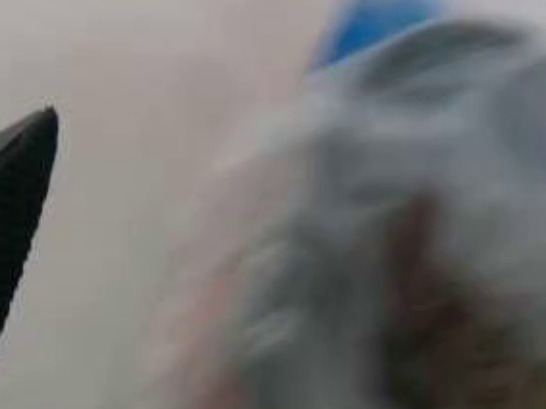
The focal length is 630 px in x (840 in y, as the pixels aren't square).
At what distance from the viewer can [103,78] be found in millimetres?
507

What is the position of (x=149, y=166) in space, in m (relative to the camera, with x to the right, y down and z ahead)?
(-0.110, -0.025, 0.555)

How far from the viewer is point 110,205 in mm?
557

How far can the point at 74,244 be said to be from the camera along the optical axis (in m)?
0.561

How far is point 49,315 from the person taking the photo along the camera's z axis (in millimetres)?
584

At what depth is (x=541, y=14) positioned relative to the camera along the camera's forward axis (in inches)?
24.84

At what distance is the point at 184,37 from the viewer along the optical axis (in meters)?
0.516

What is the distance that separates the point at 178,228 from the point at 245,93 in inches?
4.58

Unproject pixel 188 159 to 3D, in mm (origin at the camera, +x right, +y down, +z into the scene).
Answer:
(-77, -31, 564)

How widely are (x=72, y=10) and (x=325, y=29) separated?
217mm

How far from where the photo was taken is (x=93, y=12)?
483 millimetres

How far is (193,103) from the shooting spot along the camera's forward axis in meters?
0.543

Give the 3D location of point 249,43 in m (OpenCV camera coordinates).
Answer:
(-0.020, -0.105, 0.538)

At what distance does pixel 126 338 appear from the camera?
2.040 ft
